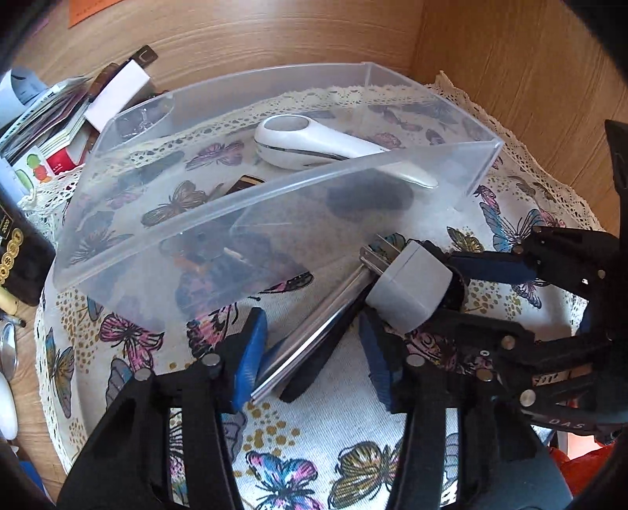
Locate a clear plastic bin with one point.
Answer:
(220, 235)

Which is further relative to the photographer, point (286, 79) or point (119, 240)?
point (286, 79)

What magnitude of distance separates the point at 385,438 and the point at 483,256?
11.2 cm

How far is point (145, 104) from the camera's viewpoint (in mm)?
126

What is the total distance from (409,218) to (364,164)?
0.084m

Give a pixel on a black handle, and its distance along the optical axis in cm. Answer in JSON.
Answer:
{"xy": [322, 359], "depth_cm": 10.9}

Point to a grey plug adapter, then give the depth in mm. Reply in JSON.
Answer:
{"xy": [412, 283], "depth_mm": 100}

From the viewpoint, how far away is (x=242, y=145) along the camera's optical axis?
0.202m

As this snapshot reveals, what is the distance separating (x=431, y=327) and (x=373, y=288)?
0.137 ft

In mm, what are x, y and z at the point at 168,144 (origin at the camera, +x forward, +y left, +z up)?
(182, 138, 104)

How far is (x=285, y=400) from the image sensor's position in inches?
3.86

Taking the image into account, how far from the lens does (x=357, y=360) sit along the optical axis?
113 millimetres

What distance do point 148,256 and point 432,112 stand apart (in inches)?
8.49

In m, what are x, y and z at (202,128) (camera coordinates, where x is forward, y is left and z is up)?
(0.196, 0.110, 0.124)

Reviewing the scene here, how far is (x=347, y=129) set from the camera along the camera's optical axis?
0.231 m

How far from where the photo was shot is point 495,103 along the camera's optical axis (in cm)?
23.1

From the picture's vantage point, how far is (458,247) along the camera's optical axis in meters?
0.158

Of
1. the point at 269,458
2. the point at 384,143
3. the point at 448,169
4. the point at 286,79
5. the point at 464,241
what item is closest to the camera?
the point at 269,458

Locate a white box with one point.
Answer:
[118, 94]

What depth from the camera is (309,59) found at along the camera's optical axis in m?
0.265

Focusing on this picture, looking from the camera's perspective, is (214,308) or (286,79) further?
(286,79)
